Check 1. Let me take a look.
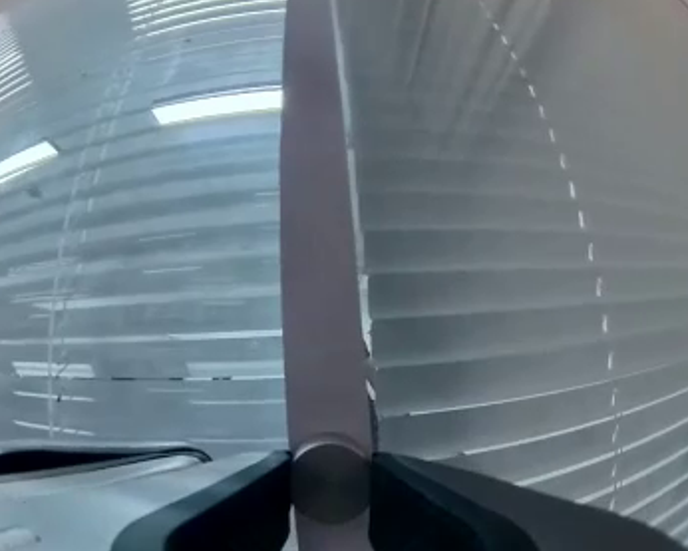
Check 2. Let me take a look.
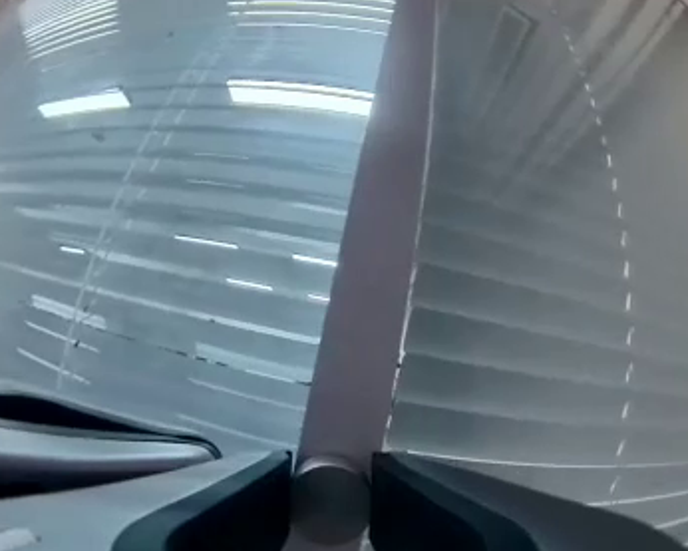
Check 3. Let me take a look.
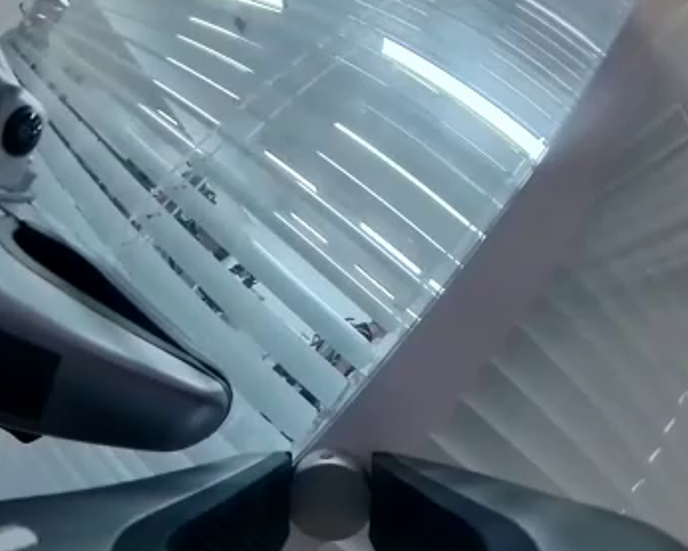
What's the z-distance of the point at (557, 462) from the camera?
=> 5.0 in.
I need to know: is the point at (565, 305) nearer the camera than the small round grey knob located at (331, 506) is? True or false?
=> False.
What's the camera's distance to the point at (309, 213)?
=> 6.1 in.
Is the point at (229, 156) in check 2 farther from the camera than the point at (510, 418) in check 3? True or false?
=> True.
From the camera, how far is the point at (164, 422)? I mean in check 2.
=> 5.1 in.
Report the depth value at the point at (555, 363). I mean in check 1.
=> 5.8 in.
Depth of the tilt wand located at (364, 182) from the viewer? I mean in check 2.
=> 4.9 in.
